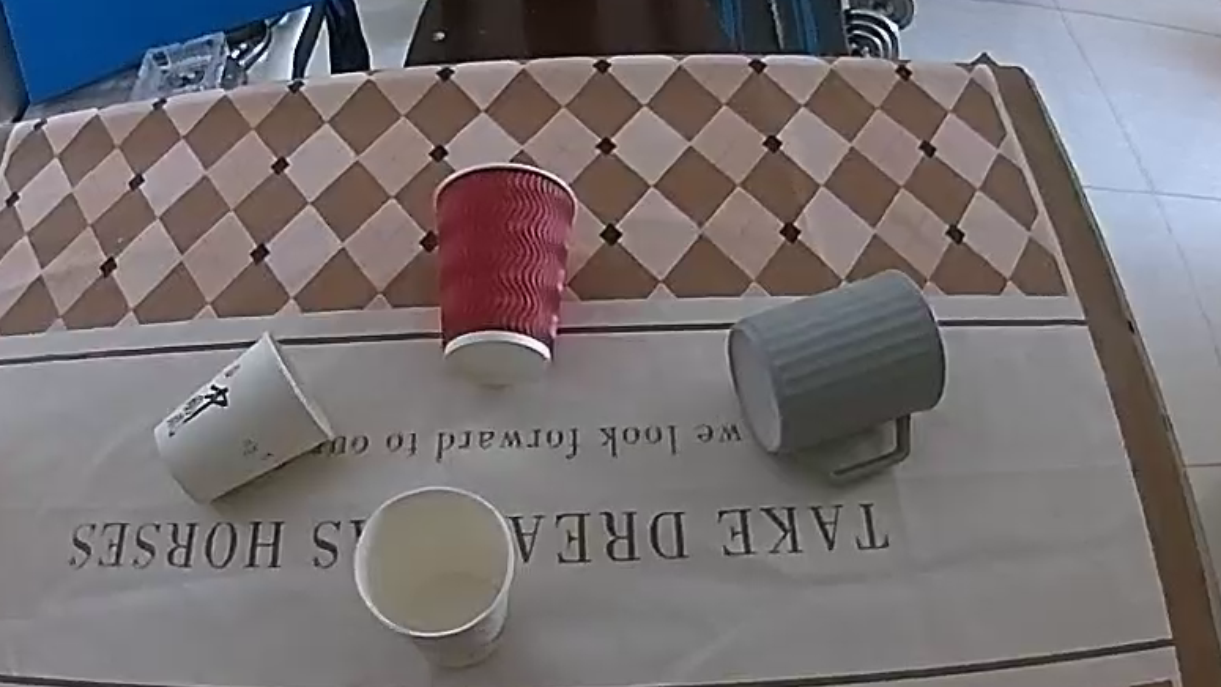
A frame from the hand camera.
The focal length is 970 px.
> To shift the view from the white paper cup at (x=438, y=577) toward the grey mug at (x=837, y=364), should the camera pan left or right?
right
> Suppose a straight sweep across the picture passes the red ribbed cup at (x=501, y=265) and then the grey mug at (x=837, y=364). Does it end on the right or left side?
right
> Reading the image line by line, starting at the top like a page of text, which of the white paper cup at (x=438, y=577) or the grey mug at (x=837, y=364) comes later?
the white paper cup
